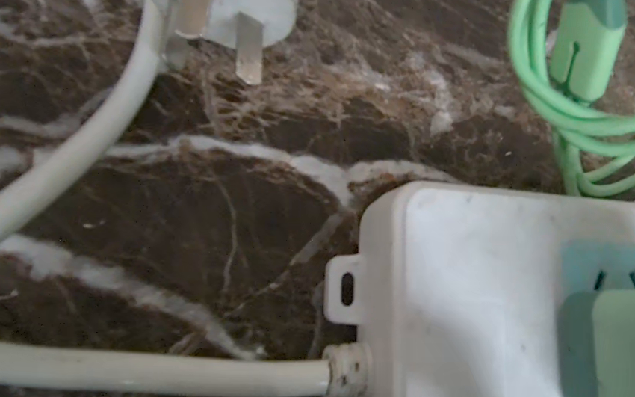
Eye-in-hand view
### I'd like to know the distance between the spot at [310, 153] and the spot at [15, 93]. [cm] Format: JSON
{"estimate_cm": 6.7}

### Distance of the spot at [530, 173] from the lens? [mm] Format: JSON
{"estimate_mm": 152}

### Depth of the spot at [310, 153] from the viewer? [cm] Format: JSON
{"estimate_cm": 13.8}

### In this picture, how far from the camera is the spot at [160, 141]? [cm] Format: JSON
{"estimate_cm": 13.1}

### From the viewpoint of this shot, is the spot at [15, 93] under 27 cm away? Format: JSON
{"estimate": true}

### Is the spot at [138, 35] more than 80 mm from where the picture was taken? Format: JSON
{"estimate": true}

